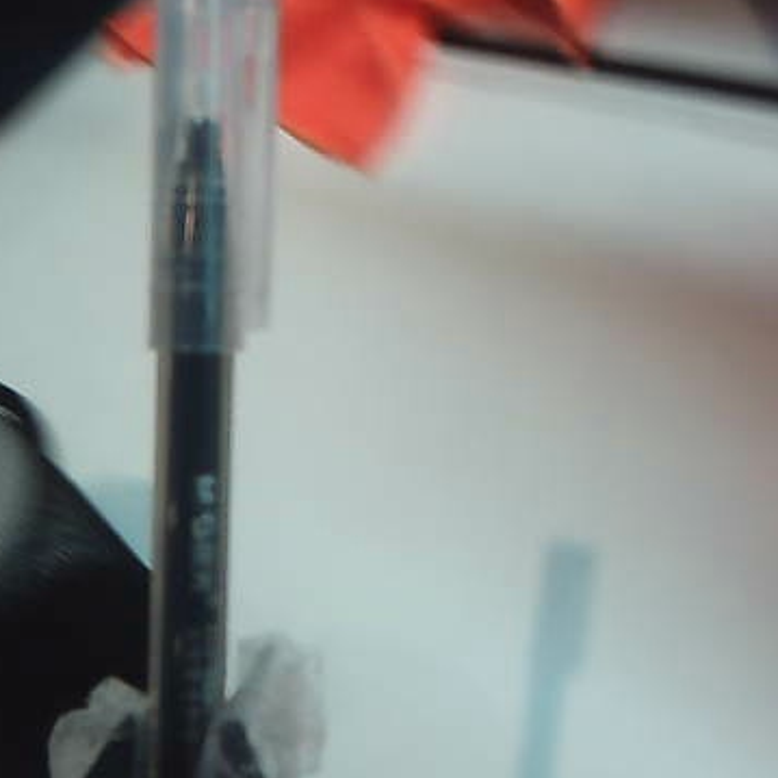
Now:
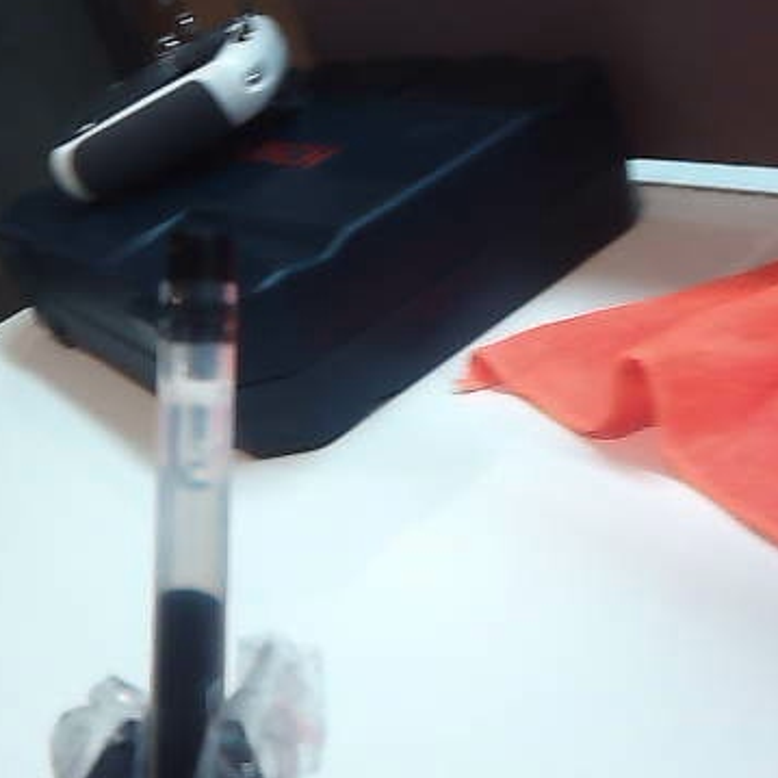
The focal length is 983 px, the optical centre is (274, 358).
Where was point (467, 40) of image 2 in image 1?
out of view
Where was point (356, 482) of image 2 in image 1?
[24, 151]
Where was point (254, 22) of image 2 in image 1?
out of view
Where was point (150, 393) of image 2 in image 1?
out of view
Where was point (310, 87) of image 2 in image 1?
out of view
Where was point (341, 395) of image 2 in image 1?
[3, 79]
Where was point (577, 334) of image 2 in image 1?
out of view
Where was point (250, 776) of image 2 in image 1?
on the gripper
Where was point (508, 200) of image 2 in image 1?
out of view
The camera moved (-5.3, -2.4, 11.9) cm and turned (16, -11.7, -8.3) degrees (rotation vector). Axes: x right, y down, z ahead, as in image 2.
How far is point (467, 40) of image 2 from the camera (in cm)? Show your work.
In image 1: out of view, so can't triangulate
Depth ~ 60.8 cm
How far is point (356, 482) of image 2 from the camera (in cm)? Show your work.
In image 1: (24, 151)
Lens distortion: small
Corrected for the turn = (24, 151) rotated by (-16, 11.7, 8.3) degrees = (245, 412)
Disparity in x = 245 - 356 = -111 px
Pixels from centre = 245 - 274 = -29 px
Depth = (focal length * move right - pixels from centre * move ahead) / disparity = (983 * (-5.3) - (-29) * 11.9) / (-111) = (-5209.9 - (-345.1)) / (-111) = -4864.8 / (-111) = 43.8 cm
